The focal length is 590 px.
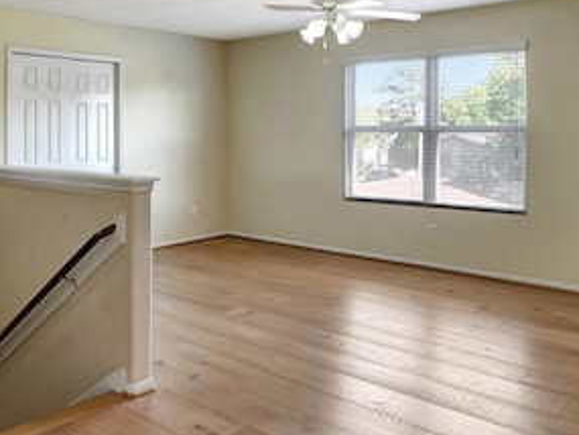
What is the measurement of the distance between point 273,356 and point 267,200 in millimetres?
3605

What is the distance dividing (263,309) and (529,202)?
246 centimetres

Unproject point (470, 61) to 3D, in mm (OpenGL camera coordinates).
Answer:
(1592, 1414, -5390)

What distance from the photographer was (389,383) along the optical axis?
324 centimetres

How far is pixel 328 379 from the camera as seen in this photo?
325 centimetres

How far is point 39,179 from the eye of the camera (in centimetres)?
346

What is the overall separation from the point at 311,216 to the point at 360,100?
1365mm

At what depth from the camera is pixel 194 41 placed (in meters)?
6.66

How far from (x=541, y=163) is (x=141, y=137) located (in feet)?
12.6

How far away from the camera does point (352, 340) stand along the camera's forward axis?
3.83 meters

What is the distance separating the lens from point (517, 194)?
17.4 feet

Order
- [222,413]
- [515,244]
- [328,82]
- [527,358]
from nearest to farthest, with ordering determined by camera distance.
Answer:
1. [222,413]
2. [527,358]
3. [515,244]
4. [328,82]

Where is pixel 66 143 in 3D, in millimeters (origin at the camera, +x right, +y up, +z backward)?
(-2196, 730, -5560)

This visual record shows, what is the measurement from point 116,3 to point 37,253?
242 cm

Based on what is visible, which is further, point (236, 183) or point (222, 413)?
point (236, 183)

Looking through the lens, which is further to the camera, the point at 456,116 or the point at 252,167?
the point at 252,167

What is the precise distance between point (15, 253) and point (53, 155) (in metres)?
1.98

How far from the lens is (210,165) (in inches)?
280

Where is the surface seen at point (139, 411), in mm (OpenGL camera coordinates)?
(-704, -875, -2796)

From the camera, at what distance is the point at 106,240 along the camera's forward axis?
2999 mm

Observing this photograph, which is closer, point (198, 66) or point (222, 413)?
point (222, 413)

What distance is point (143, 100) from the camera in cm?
616

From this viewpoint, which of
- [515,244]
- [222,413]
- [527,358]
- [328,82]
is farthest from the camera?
[328,82]
